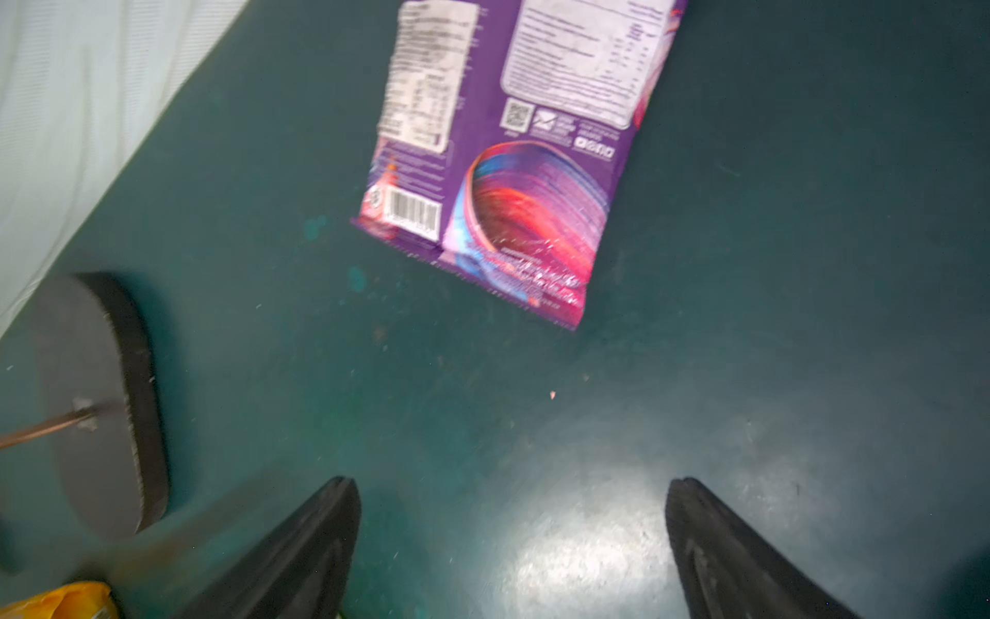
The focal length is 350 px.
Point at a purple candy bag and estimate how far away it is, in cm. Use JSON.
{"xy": [520, 86], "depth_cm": 15.3}
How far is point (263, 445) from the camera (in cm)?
26.4
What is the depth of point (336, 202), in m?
0.22
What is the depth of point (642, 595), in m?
0.19
